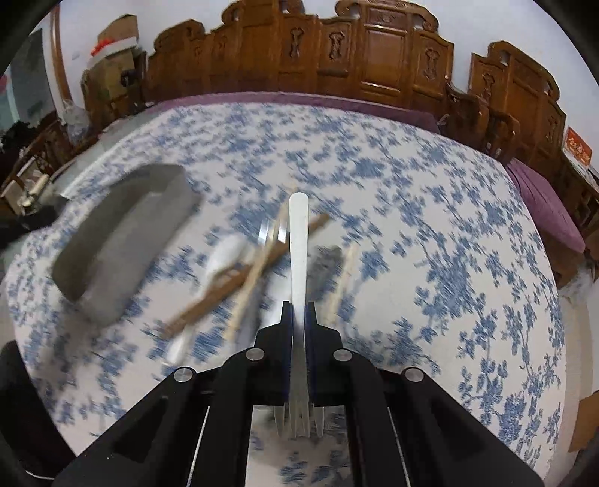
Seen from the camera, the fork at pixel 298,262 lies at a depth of 13.1 centimeters.
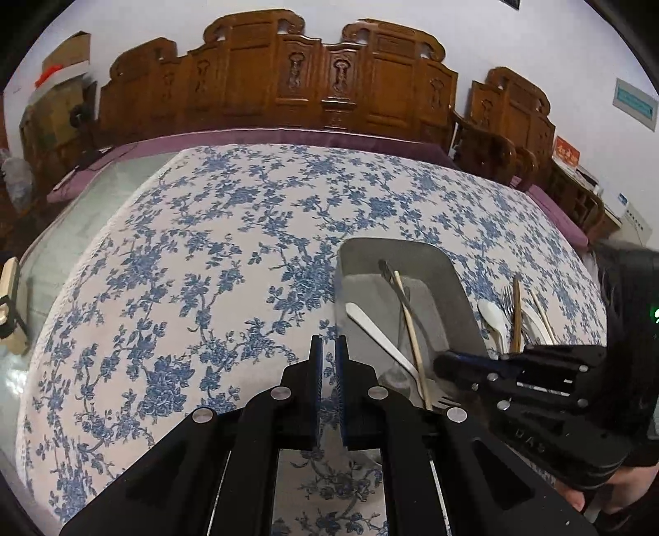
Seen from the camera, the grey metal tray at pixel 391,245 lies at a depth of 26.5 centimeters.
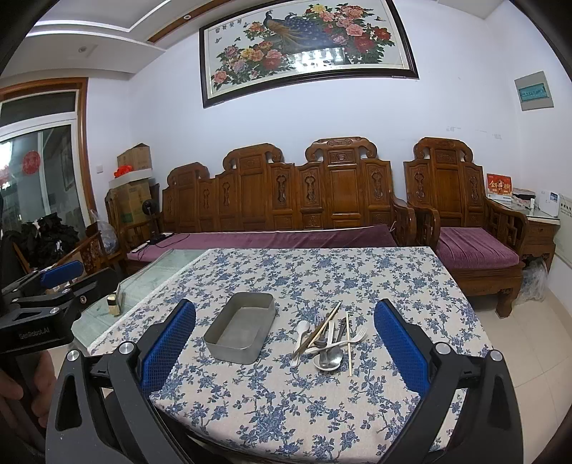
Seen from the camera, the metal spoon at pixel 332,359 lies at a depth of 39.3 centimeters.
